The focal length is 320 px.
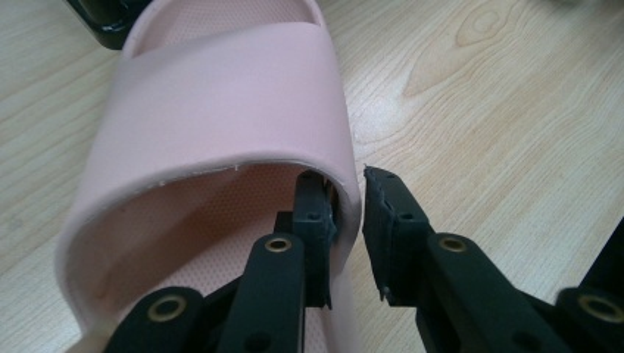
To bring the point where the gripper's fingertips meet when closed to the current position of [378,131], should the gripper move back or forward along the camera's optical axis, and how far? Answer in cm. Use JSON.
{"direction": "forward", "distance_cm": 6.0}

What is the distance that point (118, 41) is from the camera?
6.66 inches

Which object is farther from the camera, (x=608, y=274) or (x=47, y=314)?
(x=608, y=274)

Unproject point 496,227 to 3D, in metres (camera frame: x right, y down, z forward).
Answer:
(0.094, 0.026, 0.161)

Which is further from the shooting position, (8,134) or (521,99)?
(521,99)

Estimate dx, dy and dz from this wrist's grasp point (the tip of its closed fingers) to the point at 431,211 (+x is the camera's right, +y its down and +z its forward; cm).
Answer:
(5.1, 1.0, 4.7)

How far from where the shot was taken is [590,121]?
0.625ft

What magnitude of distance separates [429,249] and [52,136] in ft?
0.58

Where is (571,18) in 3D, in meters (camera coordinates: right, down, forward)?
(0.179, -0.110, 0.219)

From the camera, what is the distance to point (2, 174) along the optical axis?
0.14 metres

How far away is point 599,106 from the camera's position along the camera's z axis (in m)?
0.20

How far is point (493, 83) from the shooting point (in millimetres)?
193

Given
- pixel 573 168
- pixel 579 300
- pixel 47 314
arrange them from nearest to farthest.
pixel 579 300 → pixel 47 314 → pixel 573 168

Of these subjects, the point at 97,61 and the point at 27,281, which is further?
the point at 97,61

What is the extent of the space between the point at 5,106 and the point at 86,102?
0.119 ft

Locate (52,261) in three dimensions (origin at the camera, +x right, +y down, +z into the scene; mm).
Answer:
(-112, 36, 137)

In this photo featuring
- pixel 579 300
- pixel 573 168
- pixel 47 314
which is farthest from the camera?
pixel 573 168

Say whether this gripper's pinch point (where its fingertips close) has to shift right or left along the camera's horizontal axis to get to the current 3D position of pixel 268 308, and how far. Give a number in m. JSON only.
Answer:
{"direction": "left", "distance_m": 0.017}

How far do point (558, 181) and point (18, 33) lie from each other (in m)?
0.30

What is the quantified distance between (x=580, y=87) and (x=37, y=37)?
0.32 meters

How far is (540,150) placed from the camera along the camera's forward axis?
180mm

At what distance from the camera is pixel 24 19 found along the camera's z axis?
6.83 inches

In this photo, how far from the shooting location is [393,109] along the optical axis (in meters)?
0.18

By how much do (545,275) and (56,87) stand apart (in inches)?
10.35

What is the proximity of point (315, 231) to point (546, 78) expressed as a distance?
0.672 ft

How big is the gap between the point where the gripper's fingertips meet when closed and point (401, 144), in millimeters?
74

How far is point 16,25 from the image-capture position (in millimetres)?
172
